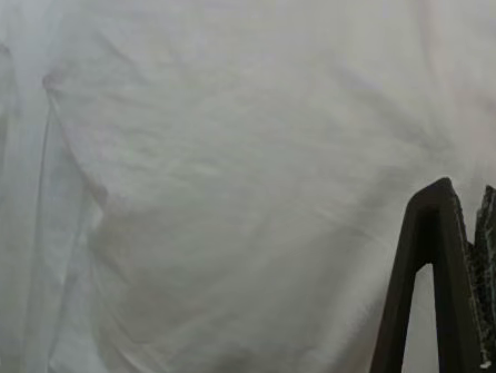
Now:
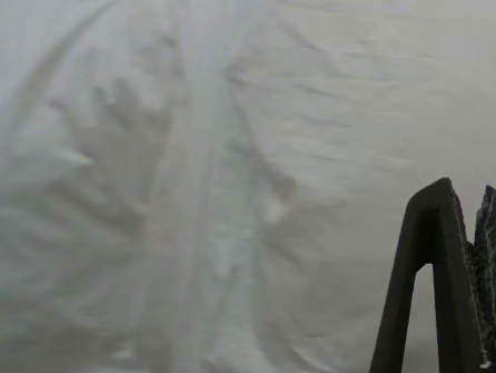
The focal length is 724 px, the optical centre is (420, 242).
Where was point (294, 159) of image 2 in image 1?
[104, 168]
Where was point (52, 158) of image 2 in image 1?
out of view
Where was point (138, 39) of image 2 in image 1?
out of view
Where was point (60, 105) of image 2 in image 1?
out of view
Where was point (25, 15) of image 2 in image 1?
out of view
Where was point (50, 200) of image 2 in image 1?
out of view
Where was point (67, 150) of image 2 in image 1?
out of view
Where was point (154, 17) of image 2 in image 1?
out of view
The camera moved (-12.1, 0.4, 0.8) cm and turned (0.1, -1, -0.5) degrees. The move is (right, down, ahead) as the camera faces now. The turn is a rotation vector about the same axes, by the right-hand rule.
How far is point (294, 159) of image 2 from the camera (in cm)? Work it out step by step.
Same point in image 1: (104, 168)
Lens distortion: small
With the camera's turn undone = (104, 168) rotated by (-0.1, 1, 0.5) degrees = (120, 167)
Shift in x = 120 - 294 = -174 px
Pixels from centre = 120 - 420 = -300 px
Depth = (focal length * move right - pixels from centre * move ahead) / shift = (724 * (-12.1) - (-300) * 0.8) / (-174) = (-8760.4 - (-240)) / (-174) = -8520.4 / (-174) = 49.0 cm
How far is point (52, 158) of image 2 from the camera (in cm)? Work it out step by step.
Same point in image 1: out of view, so can't triangulate
Estimated depth ~ 59.0 cm
